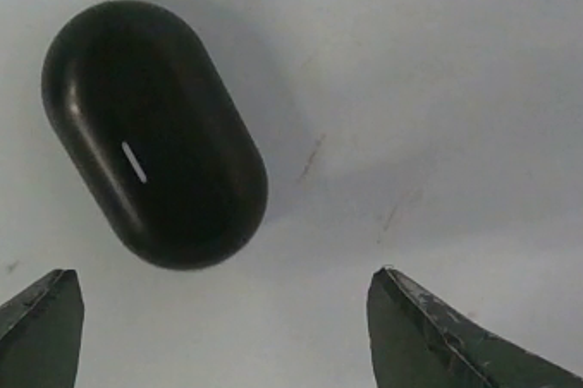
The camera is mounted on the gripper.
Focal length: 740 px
the black case at [153, 134] z distance from camera (centimeters) = 16.6
the black case at [153, 134] real width (centimeters) = 3.9
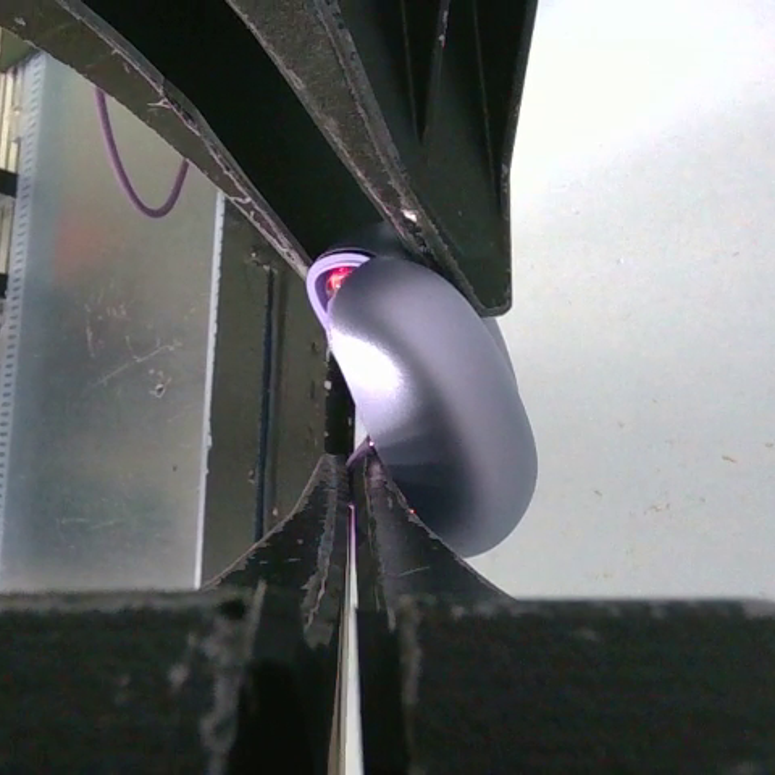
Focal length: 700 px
the lid at [444, 420] z distance from camera (centimeters) = 11.5
the lid at [444, 420] real width (centimeters) = 2.9
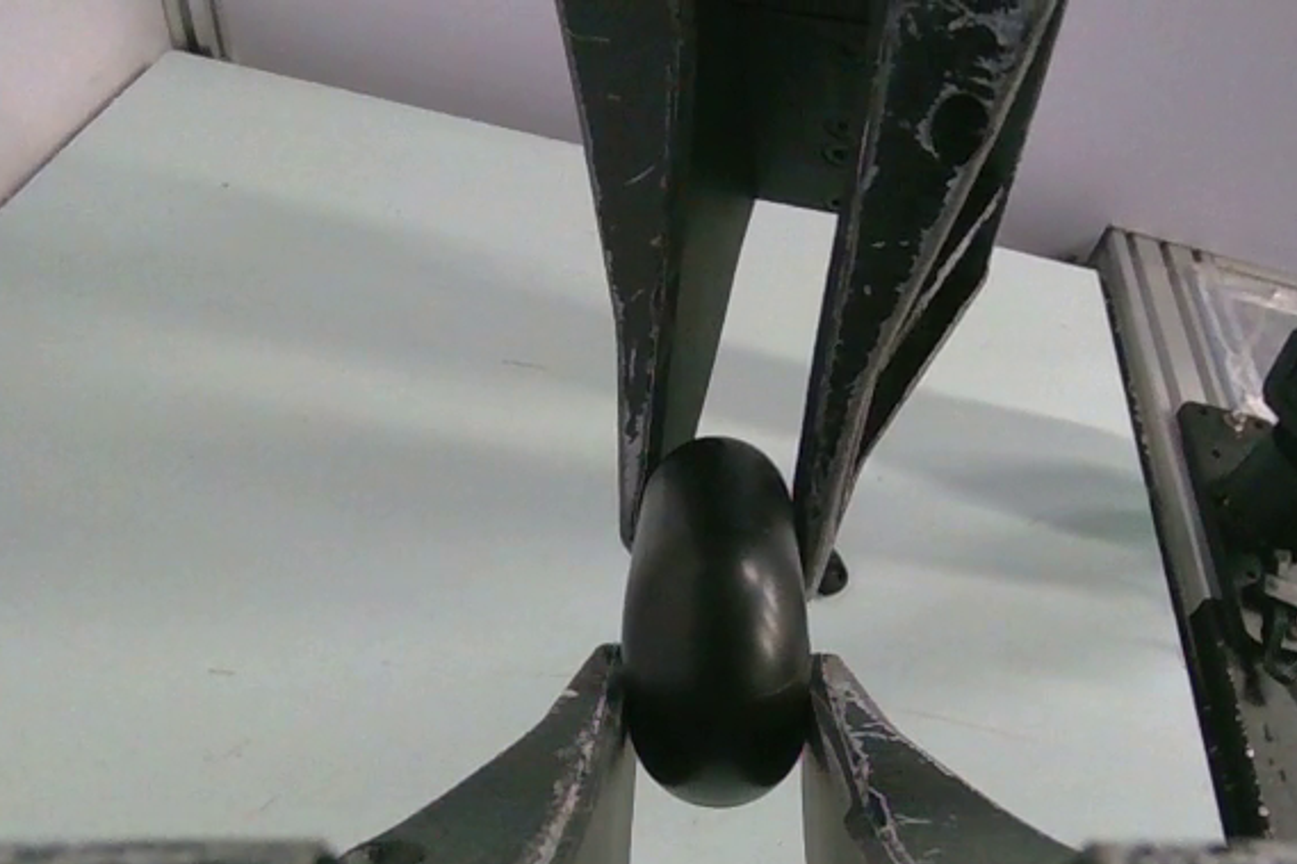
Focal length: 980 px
the black case at [716, 616] z distance from camera (centimeters) = 12.1
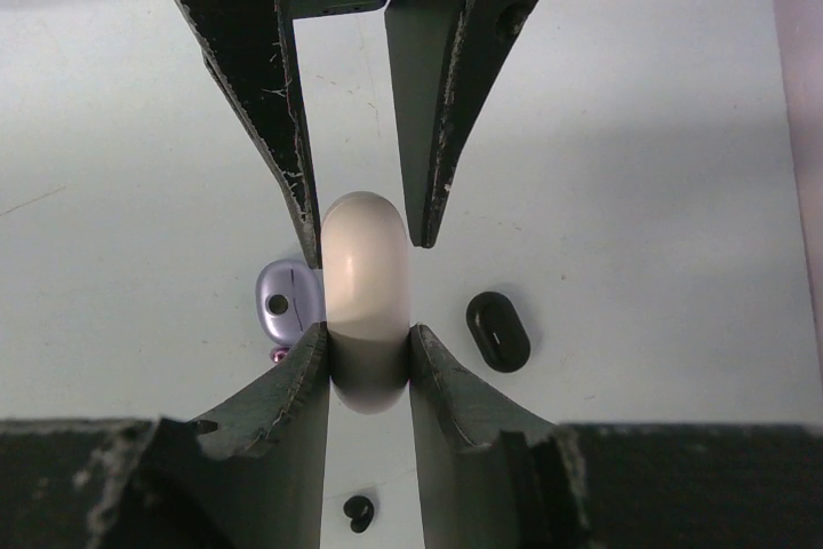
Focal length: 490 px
the black case at [498, 331] z distance from camera (centimeters) = 38.1
